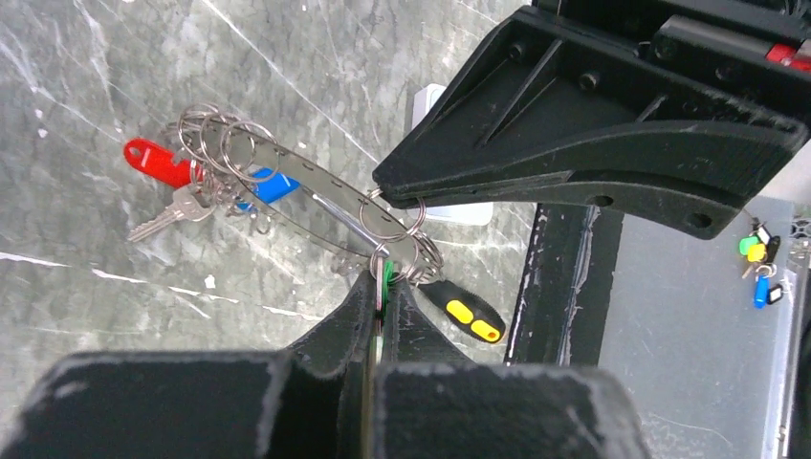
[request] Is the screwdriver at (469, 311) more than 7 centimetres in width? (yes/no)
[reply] no
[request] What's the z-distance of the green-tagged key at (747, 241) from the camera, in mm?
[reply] about 561 millimetres
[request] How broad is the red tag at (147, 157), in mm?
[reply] about 18 millimetres
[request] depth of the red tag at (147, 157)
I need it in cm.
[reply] about 24.5 centimetres
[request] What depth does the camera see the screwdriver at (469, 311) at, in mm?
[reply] about 324 millimetres
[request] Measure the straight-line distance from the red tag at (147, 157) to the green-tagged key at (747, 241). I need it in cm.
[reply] about 70.3 centimetres
